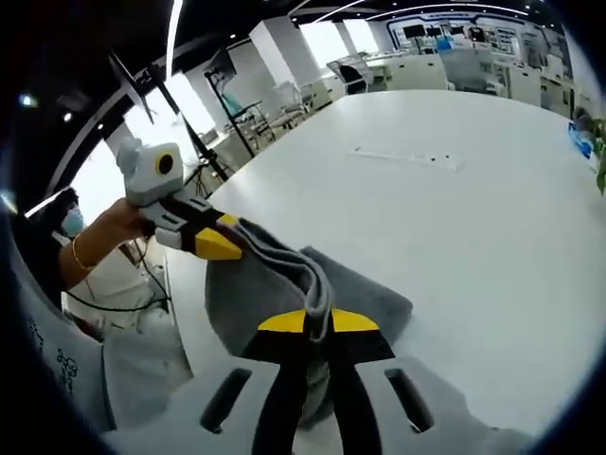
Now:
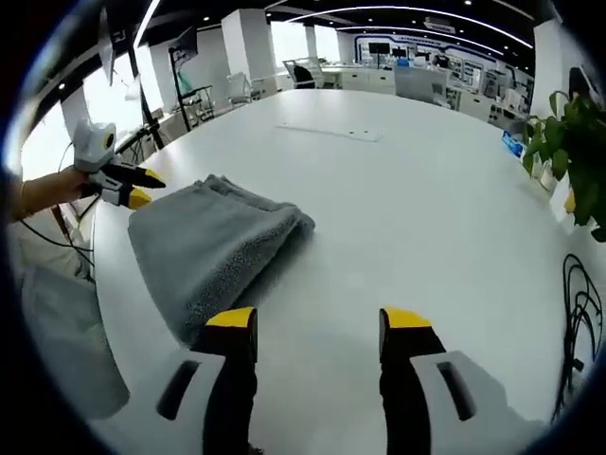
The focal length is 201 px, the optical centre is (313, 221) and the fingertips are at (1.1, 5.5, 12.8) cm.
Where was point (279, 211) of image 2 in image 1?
[386, 300]
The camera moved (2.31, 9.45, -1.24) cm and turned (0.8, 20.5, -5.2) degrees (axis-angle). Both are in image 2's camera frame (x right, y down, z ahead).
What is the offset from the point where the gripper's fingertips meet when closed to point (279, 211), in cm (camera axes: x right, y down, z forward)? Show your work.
Same point in image 1: (386, 300)
Lens distortion: too large to triangulate
Depth by eye ≈ 18.5 cm
Right of the camera = (x - centre x) × depth / focal length = (279 - 313) × 18.5 / 201 = -3.1 cm
Down from the camera = (y - centre y) × depth / focal length = (211 - 221) × 18.5 / 201 = -0.9 cm
Offset = (right, down, depth) - fingertips = (-3.1, -0.9, 18.5) - (1.1, 5.5, 12.8) = (-4.2, -6.4, 5.7) cm
Is that point where the fingertips would close? no
